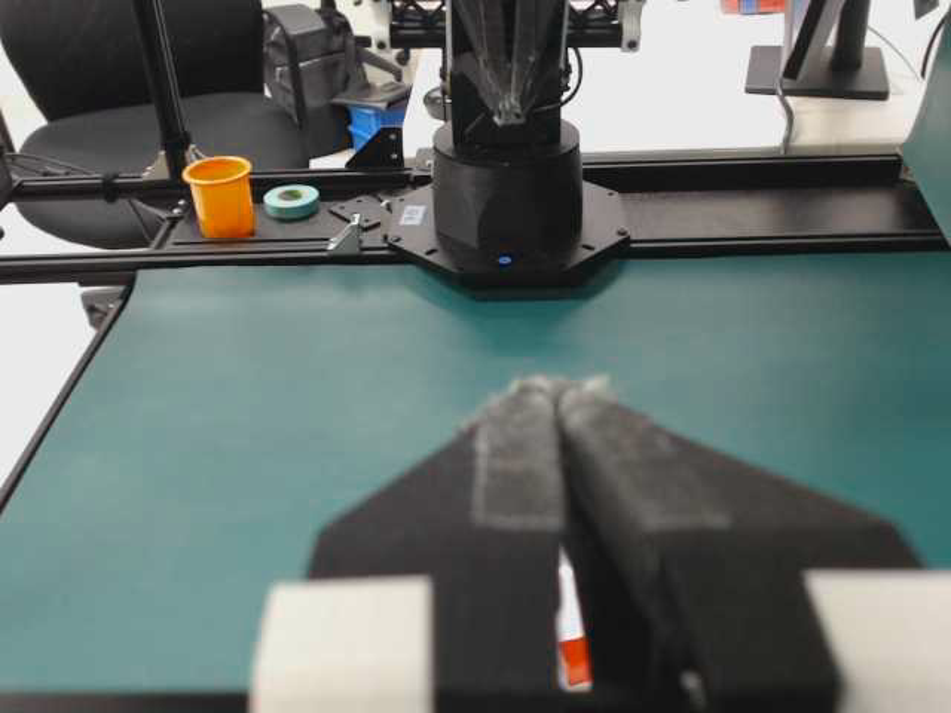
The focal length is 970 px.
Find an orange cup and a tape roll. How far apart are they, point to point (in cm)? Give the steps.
Orange cup: pixel (225, 198), depth ≈ 82.3 cm
Tape roll: pixel (293, 201), depth ≈ 87.2 cm
Offset in the image plane ≈ 5.0 cm
Depth offset = 87.2 - 82.3 = 4.9 cm
Straight-line distance = √(offset in the image plane² + depth offset²) = √(5.0² + 4.9²) = 7.0 cm
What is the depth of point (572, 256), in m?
0.753
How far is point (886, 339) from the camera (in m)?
0.684
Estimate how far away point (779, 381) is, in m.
0.645
